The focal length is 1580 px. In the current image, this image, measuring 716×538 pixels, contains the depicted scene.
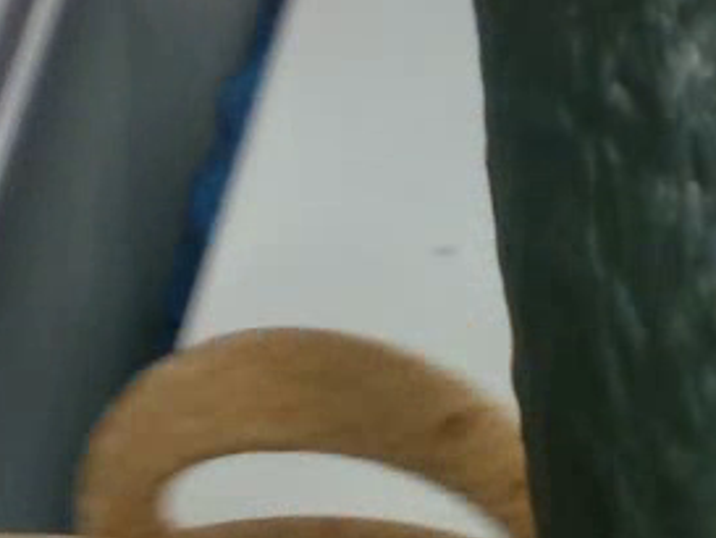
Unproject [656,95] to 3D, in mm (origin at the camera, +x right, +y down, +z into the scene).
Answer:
(25, -15, 135)

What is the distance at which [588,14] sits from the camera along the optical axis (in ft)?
0.443

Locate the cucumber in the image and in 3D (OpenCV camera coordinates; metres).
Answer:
(664, 363), at (0.027, 0.008, 0.137)

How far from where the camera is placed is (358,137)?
0.522 m

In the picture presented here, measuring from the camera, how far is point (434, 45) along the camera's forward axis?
0.532m

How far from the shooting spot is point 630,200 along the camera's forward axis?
0.447 feet

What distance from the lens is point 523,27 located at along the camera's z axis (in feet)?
0.456

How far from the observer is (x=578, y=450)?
14.1cm

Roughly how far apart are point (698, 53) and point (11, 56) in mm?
445

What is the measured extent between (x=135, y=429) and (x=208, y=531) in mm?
43

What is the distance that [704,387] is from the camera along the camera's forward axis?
0.448ft

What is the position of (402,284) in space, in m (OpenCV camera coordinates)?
(0.014, 0.005, 0.485)

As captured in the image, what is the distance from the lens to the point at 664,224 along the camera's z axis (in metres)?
0.136

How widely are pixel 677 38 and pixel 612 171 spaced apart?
0.012m
